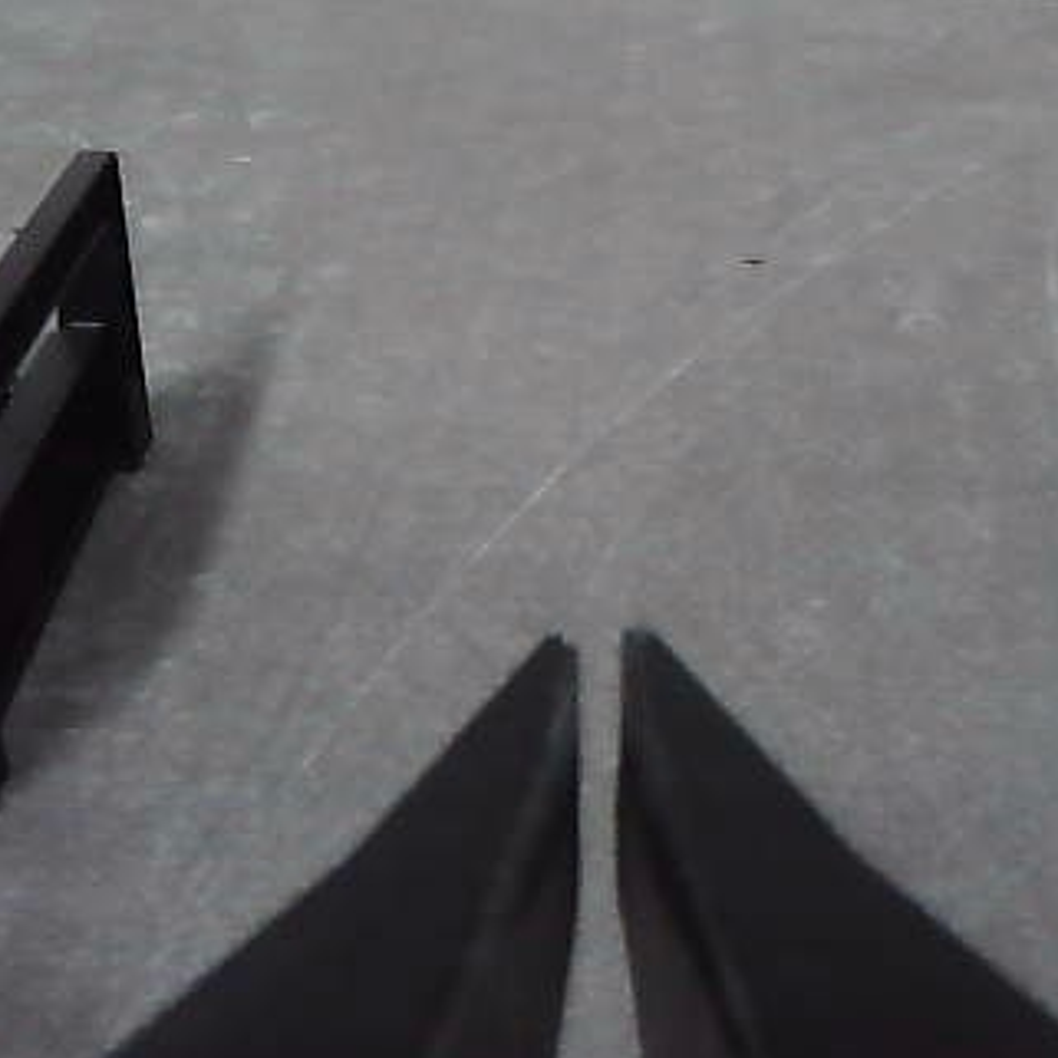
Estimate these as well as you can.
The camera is 21.7 cm above the table.
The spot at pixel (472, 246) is 0.0 cm above the table.
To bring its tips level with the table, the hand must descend 12.8 cm.
